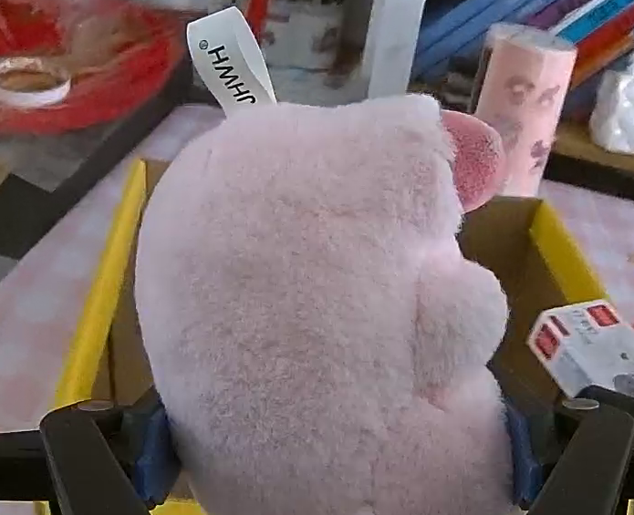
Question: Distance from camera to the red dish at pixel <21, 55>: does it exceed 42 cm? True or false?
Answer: true

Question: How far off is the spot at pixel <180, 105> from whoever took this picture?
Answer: 71.9 cm

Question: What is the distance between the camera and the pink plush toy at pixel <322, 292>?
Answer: 10.6 cm

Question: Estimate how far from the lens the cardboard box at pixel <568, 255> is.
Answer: 34.6 cm

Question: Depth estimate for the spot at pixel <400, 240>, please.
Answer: 10.8 cm

